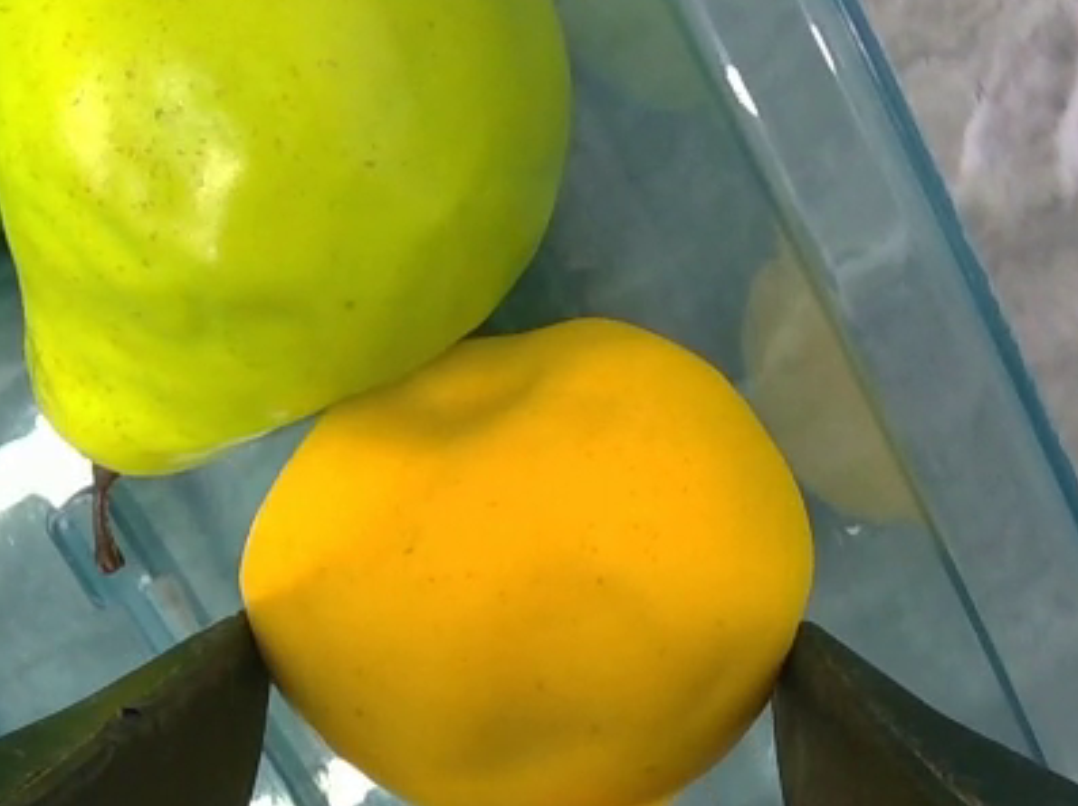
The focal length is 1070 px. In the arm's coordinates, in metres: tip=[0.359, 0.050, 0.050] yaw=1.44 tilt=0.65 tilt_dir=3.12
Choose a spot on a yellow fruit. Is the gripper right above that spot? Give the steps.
Yellow fruit: pixel (528, 557)
Going straight down, the gripper lands at: (515, 650)
Offset right in the picture ≈ 0.005 m
Offset up in the picture ≈ 0.021 m
Picture right, in the arm's axes = (cos(yaw), sin(yaw)) = (cos(1.44), sin(1.44)) = (0.130, 0.991)
Picture up, in the arm's axes = (-sin(yaw), cos(yaw)) = (-0.991, 0.130)
Move = offset right · picture right + offset up · picture up = 0.005 · (0.130, 0.991) + 0.021 · (-0.991, 0.130) = (-0.020, 0.008) m
Goal = tip + move = (0.359, 0.050) + (-0.020, 0.008) = (0.339, 0.058) m
Distance to move = √((-0.020)² + 0.008²) = 0.022 m
Lined up (within 0.02 m)? 0.022 ≥ 0.02, so no
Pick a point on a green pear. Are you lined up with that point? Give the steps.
Green pear: pixel (270, 96)
Going straight down, the gripper lands at: (515, 650)
Offset right in the picture ≈ -0.020 m
Offset up in the picture ≈ 0.069 m
Picture right, in the arm's axes = (cos(yaw), sin(yaw)) = (cos(1.44), sin(1.44)) = (0.130, 0.991)
Picture up, in the arm's axes = (-sin(yaw), cos(yaw)) = (-0.991, 0.130)
Move = offset right · picture right + offset up · picture up = -0.020 · (0.130, 0.991) + 0.069 · (-0.991, 0.130) = (-0.071, -0.011) m
Goal = tip + move = (0.359, 0.050) + (-0.071, -0.011) = (0.288, 0.039) m
Distance to move = √((-0.071)² + (-0.011)²) = 0.072 m
Lined up (within 0.02 m)? 0.072 ≥ 0.02, so no
